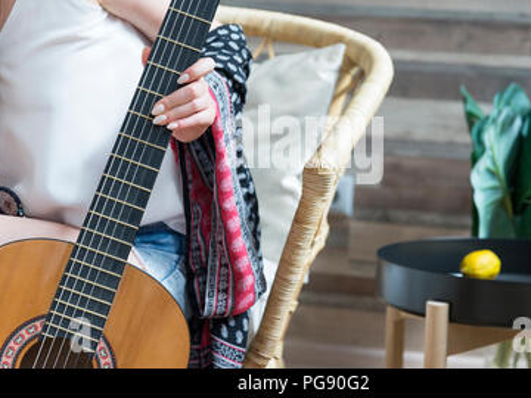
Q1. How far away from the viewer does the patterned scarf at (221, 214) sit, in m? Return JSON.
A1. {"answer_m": 1.50}

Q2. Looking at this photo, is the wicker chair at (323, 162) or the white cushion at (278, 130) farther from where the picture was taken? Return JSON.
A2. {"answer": "white cushion"}

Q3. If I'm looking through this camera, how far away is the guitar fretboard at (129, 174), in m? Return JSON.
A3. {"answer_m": 1.40}

